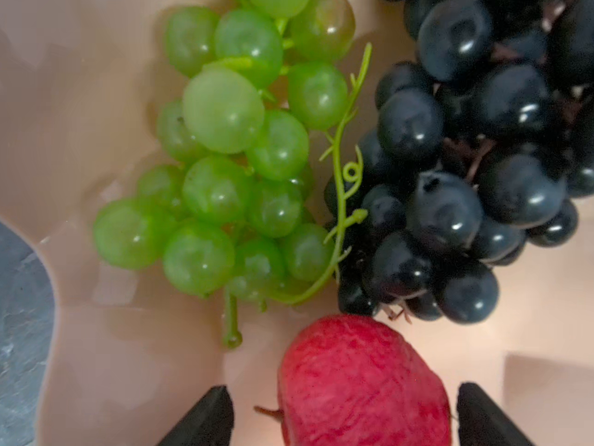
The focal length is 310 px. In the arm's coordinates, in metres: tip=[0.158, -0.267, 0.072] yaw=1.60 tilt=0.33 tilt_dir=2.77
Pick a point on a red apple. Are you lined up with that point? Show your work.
Red apple: at (364, 411)
Spot straight below the gripper: (334, 407)
Gap right in the image ≈ 0.005 m
Gap up in the image ≈ 0.011 m
Image right, in the arm's axes = (cos(yaw), sin(yaw)) = (cos(1.60), sin(1.60)) = (-0.029, 1.000)
Image up, in the arm's axes = (-sin(yaw), cos(yaw)) = (-1.000, -0.029)
Move = gap right × image right + gap up × image up = 0.005 × (-0.029, 1.000) + 0.011 × (-1.000, -0.029) = (-0.011, 0.005) m
Goal = tip + move = (0.158, -0.267) + (-0.011, 0.005) = (0.147, -0.262) m
Distance to move = √((-0.011)² + 0.005²) = 0.012 m
Lined up (within 0.02 m)? 0.012 < 0.02, so yes
